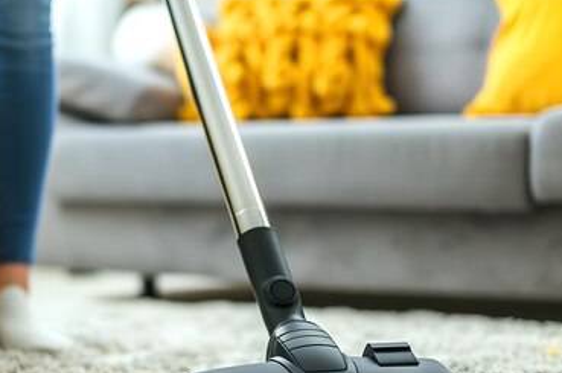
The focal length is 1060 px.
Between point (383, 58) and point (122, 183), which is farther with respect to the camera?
point (383, 58)

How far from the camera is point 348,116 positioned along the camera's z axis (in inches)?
84.5

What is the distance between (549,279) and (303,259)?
405 mm

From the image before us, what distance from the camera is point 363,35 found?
2.13m

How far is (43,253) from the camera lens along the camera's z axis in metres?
2.05

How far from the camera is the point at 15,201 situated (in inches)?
50.4

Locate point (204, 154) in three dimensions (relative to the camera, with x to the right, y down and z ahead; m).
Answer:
(-0.13, -0.05, 1.78)

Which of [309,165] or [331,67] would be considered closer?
[309,165]

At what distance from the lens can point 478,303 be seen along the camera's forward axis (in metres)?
1.95

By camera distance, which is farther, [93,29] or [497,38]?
[93,29]

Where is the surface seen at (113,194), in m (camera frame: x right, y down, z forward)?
(-0.30, 0.01, 1.90)

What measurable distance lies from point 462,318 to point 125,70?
90 centimetres

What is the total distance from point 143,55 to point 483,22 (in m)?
0.73

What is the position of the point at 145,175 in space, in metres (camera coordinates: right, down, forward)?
(-0.24, -0.02, 1.85)

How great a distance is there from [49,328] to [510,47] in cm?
105

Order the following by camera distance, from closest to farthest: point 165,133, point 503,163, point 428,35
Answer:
point 503,163 → point 165,133 → point 428,35

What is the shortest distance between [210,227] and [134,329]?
0.42 meters

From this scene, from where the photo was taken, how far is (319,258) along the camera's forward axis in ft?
5.77

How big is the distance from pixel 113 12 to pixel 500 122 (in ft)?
6.29

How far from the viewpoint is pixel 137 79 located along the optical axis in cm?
208

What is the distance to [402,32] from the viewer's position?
7.30 feet

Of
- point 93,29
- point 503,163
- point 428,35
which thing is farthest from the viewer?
point 93,29

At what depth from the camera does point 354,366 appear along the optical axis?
0.86 metres
